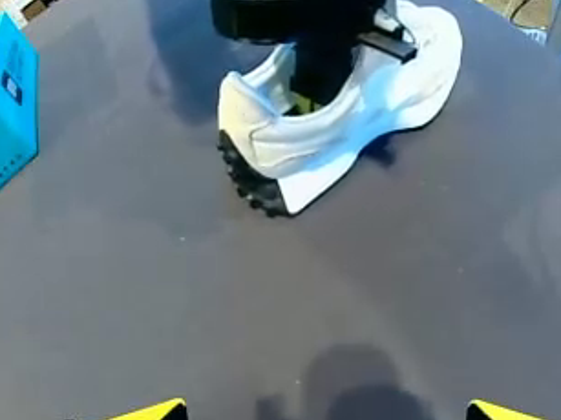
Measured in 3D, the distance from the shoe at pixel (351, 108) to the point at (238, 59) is 23.5 centimetres.
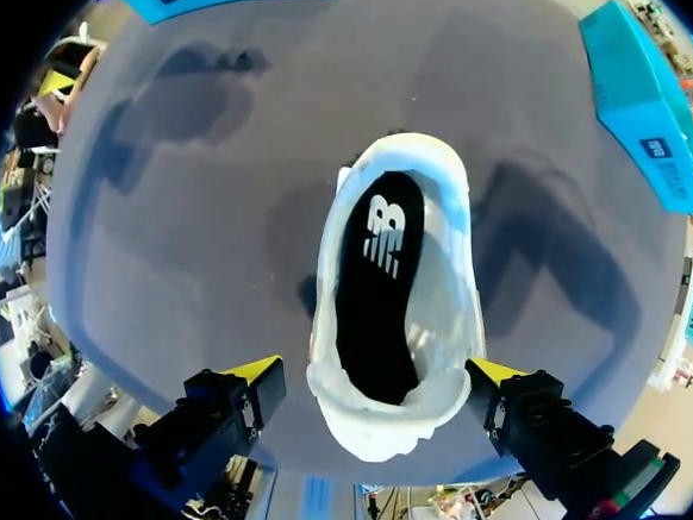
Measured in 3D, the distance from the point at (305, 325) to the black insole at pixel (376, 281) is 9.2 centimetres.
